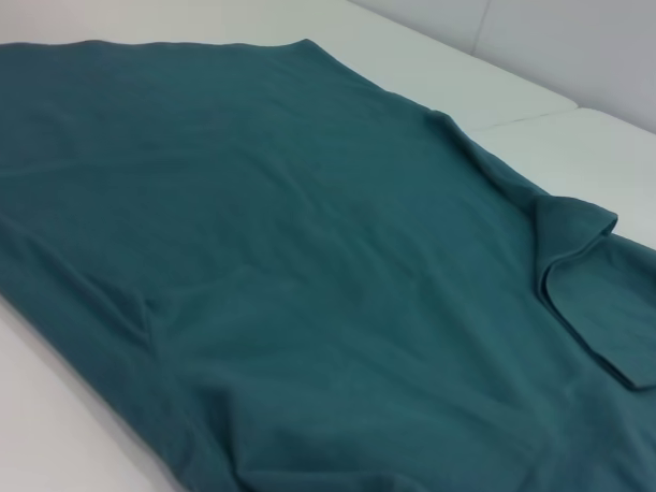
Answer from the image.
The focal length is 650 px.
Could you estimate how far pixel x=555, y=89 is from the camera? 928mm
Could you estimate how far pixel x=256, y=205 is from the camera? 459mm
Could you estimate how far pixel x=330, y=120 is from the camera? 624mm
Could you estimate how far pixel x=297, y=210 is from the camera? 466mm
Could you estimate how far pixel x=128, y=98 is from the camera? 562mm
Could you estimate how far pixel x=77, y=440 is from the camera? 268mm
